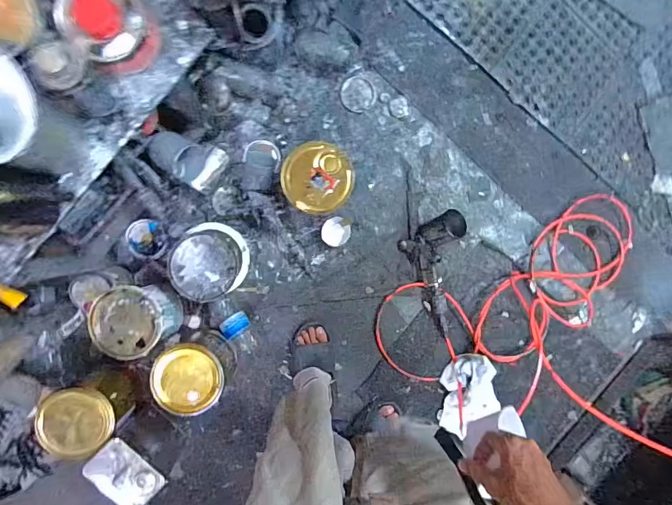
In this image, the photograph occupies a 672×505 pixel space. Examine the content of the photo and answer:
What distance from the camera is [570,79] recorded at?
1193mm

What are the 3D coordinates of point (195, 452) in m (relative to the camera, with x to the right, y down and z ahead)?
(-0.384, 0.548, 1.139)

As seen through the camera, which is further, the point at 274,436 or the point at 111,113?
the point at 274,436

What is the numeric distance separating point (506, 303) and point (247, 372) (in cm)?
75.5

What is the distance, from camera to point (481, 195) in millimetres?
1179

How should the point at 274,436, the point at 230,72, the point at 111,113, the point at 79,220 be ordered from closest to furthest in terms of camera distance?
the point at 111,113 < the point at 274,436 < the point at 79,220 < the point at 230,72

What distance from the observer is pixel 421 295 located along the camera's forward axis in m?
1.180

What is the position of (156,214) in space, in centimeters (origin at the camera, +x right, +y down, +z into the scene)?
(-39.4, -8.3, 92.9)

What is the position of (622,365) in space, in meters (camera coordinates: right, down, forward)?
(0.844, 0.333, 1.211)

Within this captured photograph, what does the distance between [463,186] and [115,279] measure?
3.235ft

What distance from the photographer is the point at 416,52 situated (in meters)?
1.152

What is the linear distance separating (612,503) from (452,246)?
83.0 cm

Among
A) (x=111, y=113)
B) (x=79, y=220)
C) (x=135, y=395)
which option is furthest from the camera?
(x=135, y=395)

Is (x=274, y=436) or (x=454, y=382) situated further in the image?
(x=454, y=382)

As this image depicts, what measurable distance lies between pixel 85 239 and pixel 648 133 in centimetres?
151.0

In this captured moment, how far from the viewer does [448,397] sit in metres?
1.168

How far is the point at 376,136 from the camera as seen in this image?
116.0 cm

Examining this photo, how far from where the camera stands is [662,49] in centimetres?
121.3

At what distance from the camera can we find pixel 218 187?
3.593ft

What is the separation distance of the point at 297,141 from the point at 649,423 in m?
1.244

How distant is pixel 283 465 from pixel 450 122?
0.957 meters

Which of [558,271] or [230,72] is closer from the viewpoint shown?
[230,72]

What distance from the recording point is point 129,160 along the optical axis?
84.8cm
